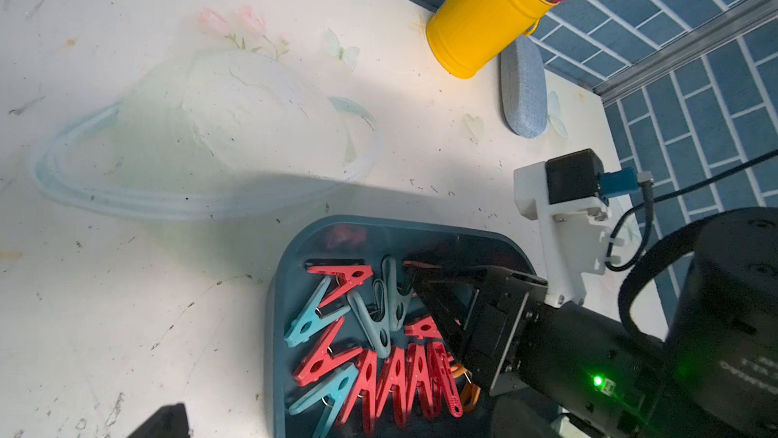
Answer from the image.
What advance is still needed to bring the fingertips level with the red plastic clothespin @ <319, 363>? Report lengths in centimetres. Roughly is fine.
The red plastic clothespin @ <319, 363> is 11 cm ahead.
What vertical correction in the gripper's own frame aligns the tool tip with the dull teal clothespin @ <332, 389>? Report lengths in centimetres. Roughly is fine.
The up/down offset of the dull teal clothespin @ <332, 389> from the tool axis, in the end effector's frame, is 12 cm down.
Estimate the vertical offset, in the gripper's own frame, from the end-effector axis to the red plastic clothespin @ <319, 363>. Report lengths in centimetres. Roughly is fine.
For the arm to point straight at the red plastic clothespin @ <319, 363>, its up/down shift in the gripper's own frame is 11 cm down.
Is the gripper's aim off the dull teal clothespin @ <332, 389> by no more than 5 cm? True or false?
false
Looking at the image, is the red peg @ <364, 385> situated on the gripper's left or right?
Right!
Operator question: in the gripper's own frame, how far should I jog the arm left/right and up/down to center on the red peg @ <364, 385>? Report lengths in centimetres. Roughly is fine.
In the tool frame, pointing the fingers straight at the red peg @ <364, 385> calls for a shift of 2 cm right and 13 cm down.
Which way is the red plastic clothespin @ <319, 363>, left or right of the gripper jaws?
That's left.
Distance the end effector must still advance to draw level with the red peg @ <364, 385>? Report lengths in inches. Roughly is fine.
4 in along the approach axis.
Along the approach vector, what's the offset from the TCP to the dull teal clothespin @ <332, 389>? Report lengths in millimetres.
97 mm or so.
